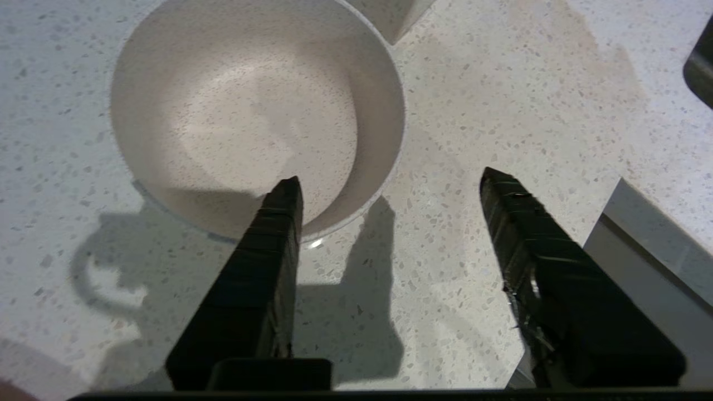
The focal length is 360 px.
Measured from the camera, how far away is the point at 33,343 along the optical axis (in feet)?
0.51

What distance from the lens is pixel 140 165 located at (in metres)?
0.14

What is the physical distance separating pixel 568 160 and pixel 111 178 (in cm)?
27.6

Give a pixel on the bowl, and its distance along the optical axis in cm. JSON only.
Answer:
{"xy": [251, 111], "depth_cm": 19.8}

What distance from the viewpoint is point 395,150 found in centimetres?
15.4

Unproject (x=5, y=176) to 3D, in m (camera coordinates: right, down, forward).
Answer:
(-0.166, -0.014, 0.169)

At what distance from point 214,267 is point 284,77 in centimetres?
11.1

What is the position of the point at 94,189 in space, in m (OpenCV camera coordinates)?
(-0.129, -0.008, 0.176)

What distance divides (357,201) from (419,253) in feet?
0.22

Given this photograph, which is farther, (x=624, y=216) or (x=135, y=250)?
(x=624, y=216)

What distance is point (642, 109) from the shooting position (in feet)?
0.89

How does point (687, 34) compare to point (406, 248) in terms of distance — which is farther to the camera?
point (687, 34)

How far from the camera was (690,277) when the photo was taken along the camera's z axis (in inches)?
10.64

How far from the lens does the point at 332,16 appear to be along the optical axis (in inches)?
6.64

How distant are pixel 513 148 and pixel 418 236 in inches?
3.63

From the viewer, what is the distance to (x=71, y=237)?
0.17 m

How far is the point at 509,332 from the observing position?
0.21m
